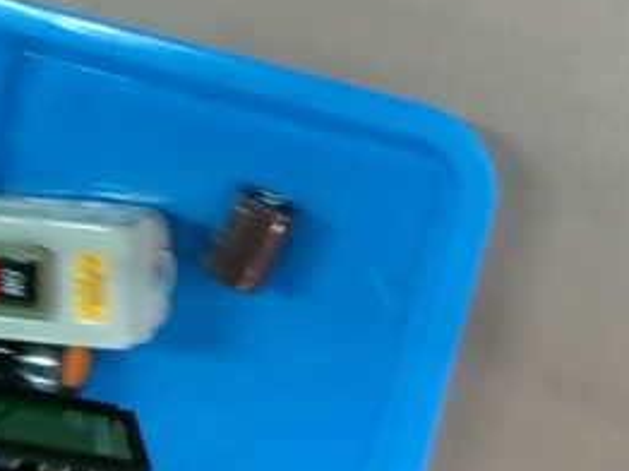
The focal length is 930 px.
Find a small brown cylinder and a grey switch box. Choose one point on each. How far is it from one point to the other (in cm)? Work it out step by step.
Small brown cylinder: at (255, 239), depth ≈ 41.5 cm
Grey switch box: at (34, 267), depth ≈ 39.6 cm
Offset across the image ≈ 9.2 cm
Depth offset = 41.5 − 39.6 = 1.9 cm
Straight-line distance = √(offset across the image² + depth offset²) = √(9.2² + 1.9²) = 9.4 cm
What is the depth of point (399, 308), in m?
0.437
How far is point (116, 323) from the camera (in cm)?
40.0
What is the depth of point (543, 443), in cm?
44.6
